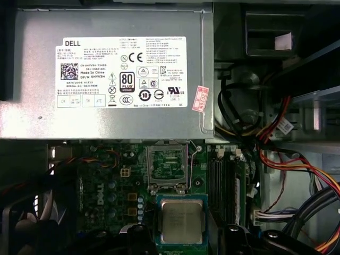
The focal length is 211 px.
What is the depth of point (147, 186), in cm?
26.3
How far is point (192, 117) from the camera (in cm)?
12.5
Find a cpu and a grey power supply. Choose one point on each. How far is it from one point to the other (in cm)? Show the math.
Cpu: at (181, 222), depth ≈ 15.0 cm
Grey power supply: at (106, 69), depth ≈ 12.4 cm
Difference across the image ≈ 11.2 cm
Depth difference = 15.0 − 12.4 = 2.6 cm
Distance = √(difference across the image² + depth difference²) = √(11.2² + 2.6²) = 11.5 cm
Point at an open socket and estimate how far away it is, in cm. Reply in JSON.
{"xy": [167, 165], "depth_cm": 26.5}
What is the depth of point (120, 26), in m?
0.124
